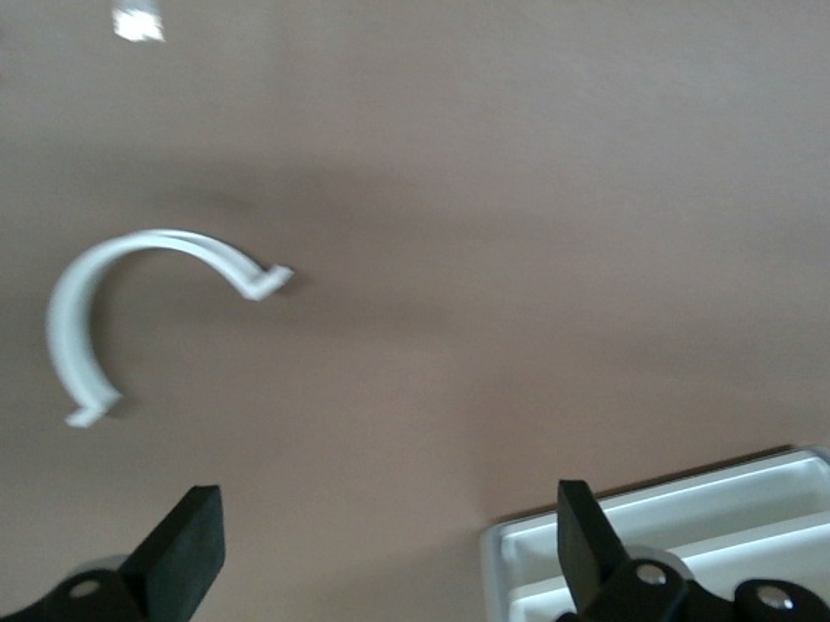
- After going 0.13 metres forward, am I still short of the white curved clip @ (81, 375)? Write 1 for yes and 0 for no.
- 1
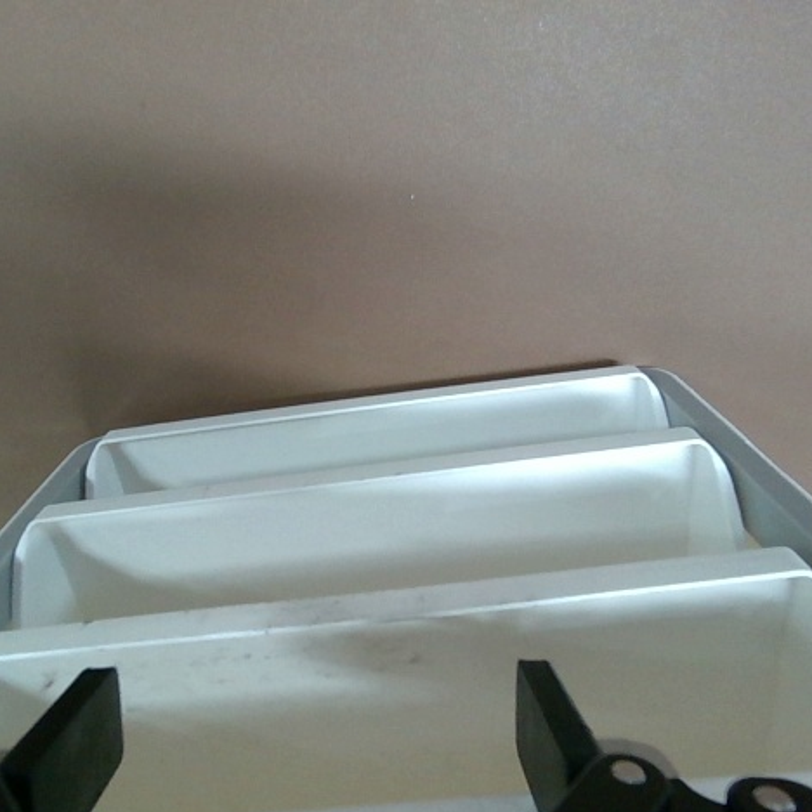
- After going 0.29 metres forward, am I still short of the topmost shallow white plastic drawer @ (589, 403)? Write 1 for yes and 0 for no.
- 0
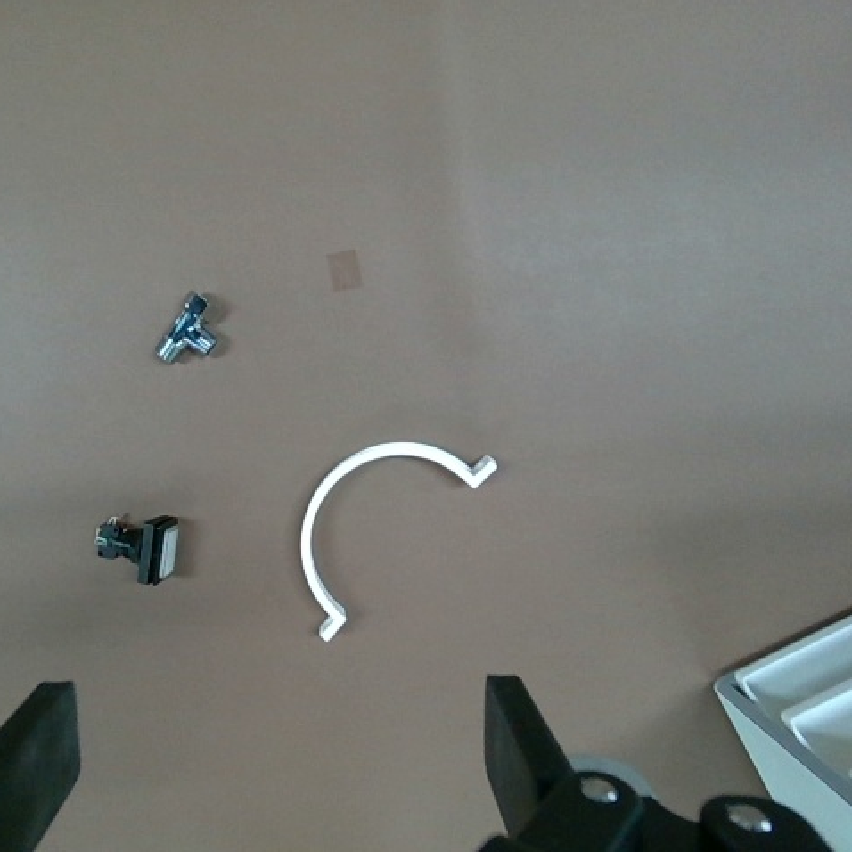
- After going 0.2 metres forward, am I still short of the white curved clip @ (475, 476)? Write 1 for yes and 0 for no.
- 1
